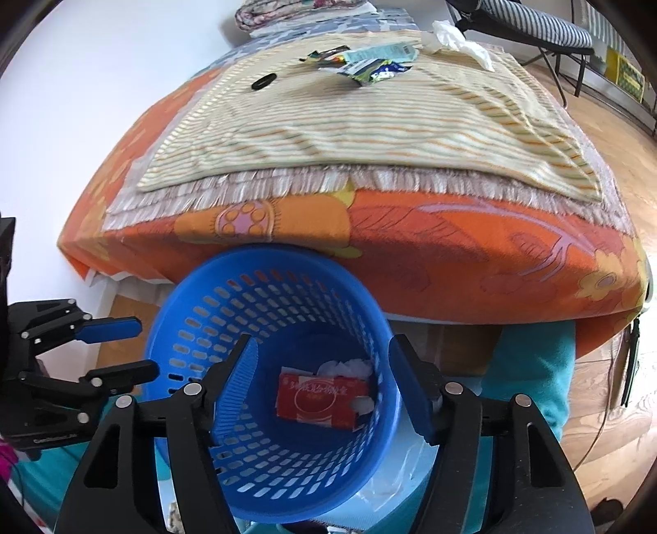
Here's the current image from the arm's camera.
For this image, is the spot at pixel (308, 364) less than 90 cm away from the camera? yes
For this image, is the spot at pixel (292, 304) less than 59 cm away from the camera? yes
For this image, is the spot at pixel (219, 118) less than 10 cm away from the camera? no
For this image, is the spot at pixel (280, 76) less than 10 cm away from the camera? no
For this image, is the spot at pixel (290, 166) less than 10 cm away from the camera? no
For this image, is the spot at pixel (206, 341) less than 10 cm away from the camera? no
